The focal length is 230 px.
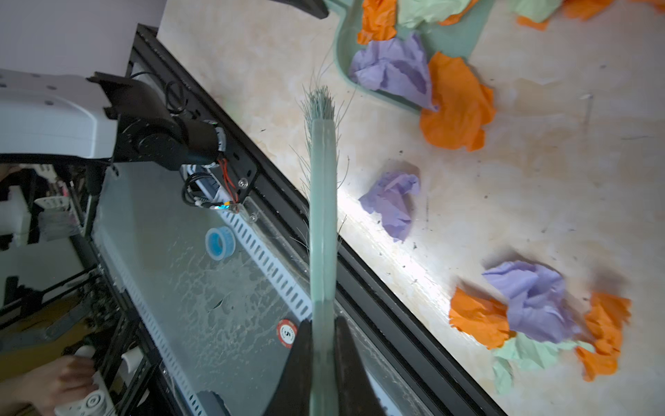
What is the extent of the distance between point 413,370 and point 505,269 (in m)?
0.15

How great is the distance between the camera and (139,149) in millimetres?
263

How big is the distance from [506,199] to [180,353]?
0.62m

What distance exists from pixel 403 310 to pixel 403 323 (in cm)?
1.7

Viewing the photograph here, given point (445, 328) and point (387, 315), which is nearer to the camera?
point (445, 328)

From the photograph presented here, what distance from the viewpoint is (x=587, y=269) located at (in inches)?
7.62

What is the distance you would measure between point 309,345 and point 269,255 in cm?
28.4

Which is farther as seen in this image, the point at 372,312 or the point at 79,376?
the point at 79,376

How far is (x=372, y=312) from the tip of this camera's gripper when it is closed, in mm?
213

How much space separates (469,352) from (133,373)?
762 mm

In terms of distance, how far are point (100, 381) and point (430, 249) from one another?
845 millimetres

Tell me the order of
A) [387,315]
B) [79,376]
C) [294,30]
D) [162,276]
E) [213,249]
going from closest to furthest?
[387,315] < [294,30] < [213,249] < [162,276] < [79,376]

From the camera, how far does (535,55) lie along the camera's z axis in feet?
0.65

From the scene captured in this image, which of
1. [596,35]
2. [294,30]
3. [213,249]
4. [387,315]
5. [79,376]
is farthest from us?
[79,376]

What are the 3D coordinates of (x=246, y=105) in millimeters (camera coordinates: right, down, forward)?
(-115, -131, 352)

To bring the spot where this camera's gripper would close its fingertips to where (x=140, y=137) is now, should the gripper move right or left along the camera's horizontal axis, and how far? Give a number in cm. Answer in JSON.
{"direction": "left", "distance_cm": 20.0}

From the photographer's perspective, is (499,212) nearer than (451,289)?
Yes

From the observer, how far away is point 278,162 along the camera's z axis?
332mm

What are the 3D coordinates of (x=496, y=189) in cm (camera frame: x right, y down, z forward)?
(16.2, -0.7, 21.7)

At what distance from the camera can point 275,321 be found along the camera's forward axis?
0.35 meters

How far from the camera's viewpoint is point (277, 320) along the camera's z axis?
351mm

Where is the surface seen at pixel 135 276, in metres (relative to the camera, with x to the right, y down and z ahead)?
(-0.443, 0.175, 0.553)

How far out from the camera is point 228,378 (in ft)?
1.37

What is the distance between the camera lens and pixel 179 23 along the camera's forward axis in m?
0.41

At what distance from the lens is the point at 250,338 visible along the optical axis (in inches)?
15.03

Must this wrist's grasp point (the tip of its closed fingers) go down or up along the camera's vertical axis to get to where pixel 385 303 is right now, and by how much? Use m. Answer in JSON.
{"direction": "down", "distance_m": 0.068}

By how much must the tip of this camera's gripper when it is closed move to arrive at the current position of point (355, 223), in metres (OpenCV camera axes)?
(0.041, -0.021, 0.191)
